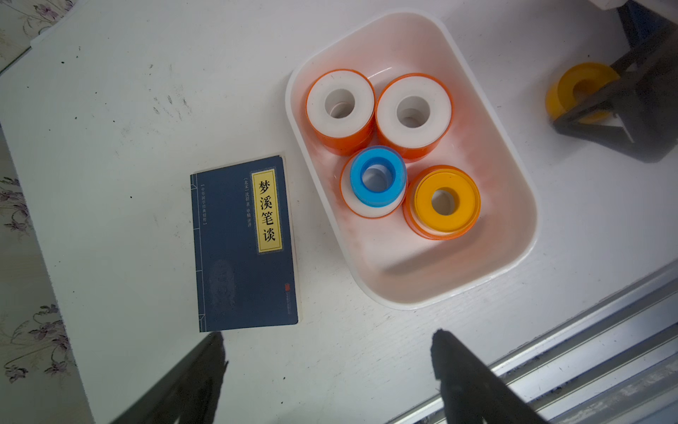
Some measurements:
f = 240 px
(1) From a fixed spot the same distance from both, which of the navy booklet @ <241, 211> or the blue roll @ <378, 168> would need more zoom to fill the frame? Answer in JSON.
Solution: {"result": "the blue roll"}
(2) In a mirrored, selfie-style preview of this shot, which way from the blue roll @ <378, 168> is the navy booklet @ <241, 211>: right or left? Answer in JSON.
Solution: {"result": "right"}
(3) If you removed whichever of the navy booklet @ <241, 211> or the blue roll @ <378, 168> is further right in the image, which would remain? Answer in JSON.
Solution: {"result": "the navy booklet"}
